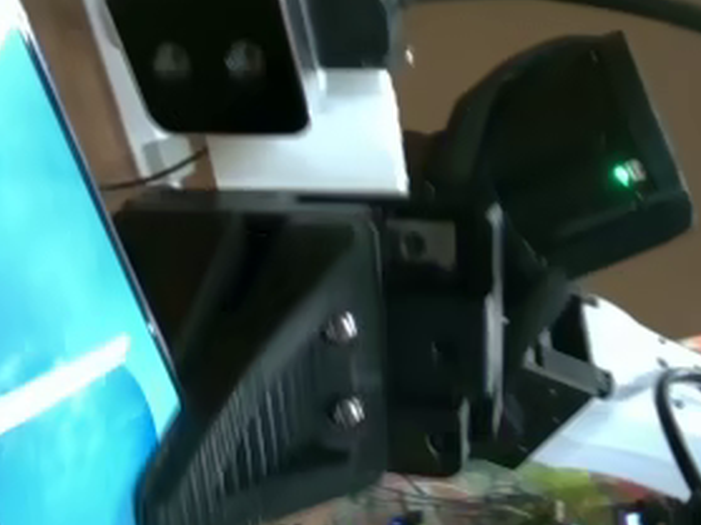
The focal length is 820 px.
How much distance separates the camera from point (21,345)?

About 4.2 in.

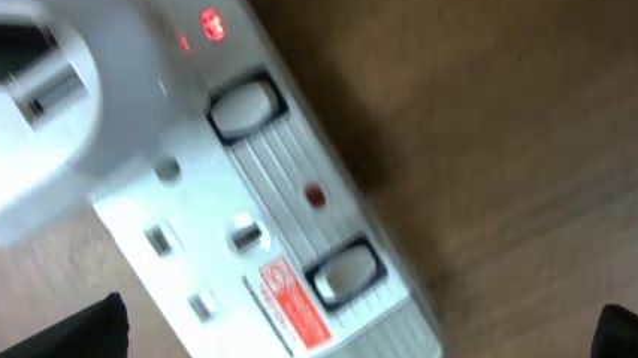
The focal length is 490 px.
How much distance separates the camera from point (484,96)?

About 5.6 in.

